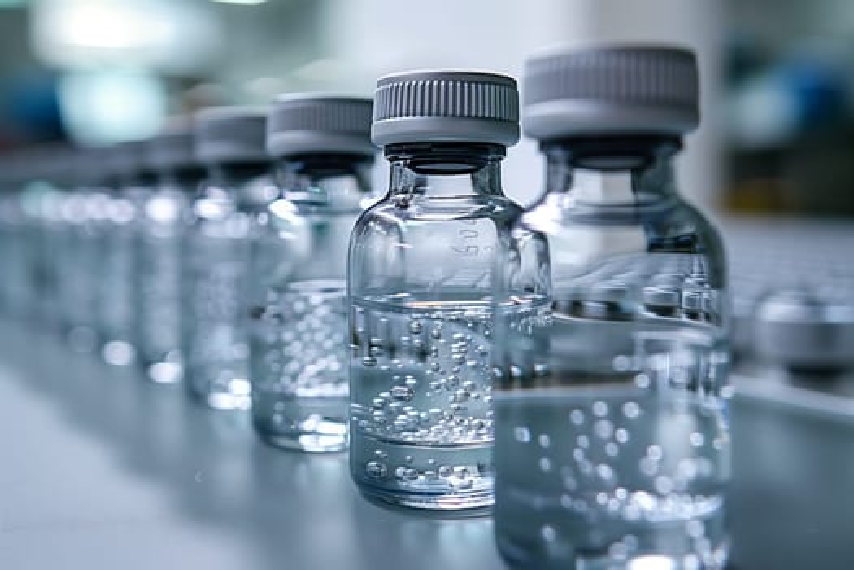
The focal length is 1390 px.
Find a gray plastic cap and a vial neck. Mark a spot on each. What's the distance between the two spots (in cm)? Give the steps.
Gray plastic cap: pixel (610, 92), depth ≈ 15.6 cm
Vial neck: pixel (612, 170), depth ≈ 16.6 cm
Difference across the image ≈ 0.8 cm
Depth difference = 16.6 - 15.6 = 1.0 cm
Straight-line distance = √(difference across the image² + depth difference²) = √(0.8² + 1.0²) = 1.3 cm
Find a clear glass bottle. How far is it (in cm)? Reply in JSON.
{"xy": [430, 290], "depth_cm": 19.7}
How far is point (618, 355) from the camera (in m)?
0.168
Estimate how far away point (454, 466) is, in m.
0.187
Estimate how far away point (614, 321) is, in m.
0.170
